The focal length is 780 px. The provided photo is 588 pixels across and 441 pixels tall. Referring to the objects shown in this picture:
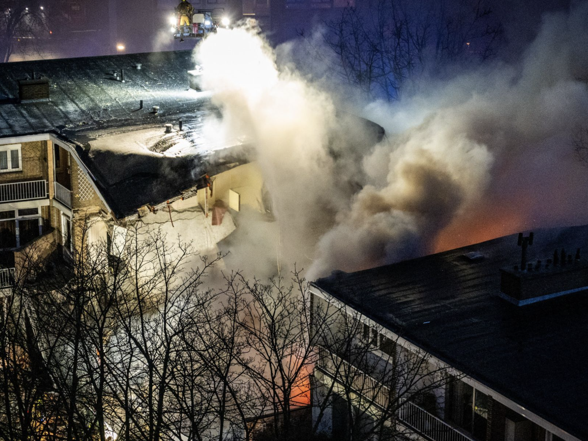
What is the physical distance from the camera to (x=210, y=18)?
28920mm

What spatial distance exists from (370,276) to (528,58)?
1386cm

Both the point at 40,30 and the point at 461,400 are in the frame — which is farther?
the point at 40,30

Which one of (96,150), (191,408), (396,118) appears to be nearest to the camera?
(191,408)

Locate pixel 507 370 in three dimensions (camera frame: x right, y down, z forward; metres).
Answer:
(3.93, 2.75, 14.31)

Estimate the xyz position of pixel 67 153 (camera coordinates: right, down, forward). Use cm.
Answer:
(-740, -220, 2559)

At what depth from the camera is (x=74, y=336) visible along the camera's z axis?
55.1 ft

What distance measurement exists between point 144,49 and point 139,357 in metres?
41.2

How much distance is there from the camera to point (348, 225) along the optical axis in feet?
77.9

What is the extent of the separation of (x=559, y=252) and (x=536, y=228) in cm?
324

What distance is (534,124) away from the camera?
2610 cm

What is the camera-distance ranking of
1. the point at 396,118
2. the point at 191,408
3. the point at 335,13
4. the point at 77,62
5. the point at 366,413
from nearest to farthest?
the point at 191,408 < the point at 366,413 < the point at 77,62 < the point at 396,118 < the point at 335,13

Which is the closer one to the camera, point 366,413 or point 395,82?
point 366,413

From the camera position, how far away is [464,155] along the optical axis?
24.6 metres

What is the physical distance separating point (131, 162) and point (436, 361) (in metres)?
11.9

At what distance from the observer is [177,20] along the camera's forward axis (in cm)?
2840

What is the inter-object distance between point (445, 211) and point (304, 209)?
14.6 ft

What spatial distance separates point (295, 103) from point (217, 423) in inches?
443

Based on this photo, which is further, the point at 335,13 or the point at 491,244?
the point at 335,13

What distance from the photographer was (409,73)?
135 feet

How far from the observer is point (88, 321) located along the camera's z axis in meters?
21.4

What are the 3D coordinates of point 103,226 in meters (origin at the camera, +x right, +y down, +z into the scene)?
(-6.01, 0.19, 24.66)

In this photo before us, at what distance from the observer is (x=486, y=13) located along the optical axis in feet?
124
